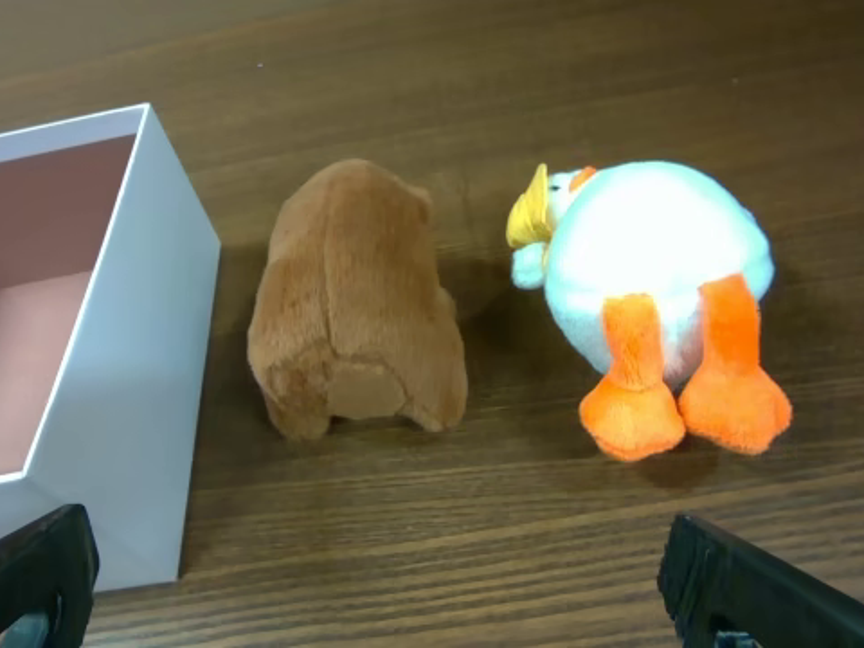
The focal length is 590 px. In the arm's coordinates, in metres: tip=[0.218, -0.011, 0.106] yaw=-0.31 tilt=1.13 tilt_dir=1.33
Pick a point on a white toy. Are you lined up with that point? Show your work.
White toy: at (639, 243)
Spot straight below the gripper: below the image
Error right in the image ≈ 0.071 m
Error up in the image ≈ 0.099 m
Image right, in the arm's axes = (cos(yaw), sin(yaw)) = (cos(-0.31), sin(-0.31)) = (0.952, -0.305)
Image up, in the arm's axes = (-sin(yaw), cos(yaw)) = (0.305, 0.952)
Move = error right × image right + error up × image up = 0.071 × (0.952, -0.305) + 0.099 × (0.305, 0.952) = (0.098, 0.073) m
Target = tip + move = (0.218, -0.011) + (0.098, 0.073) = (0.316, 0.062) m
Length of the move = √(0.098² + 0.073²) = 0.122 m
Lined up (within 0.02 m)? 0.122 ≥ 0.02, so no
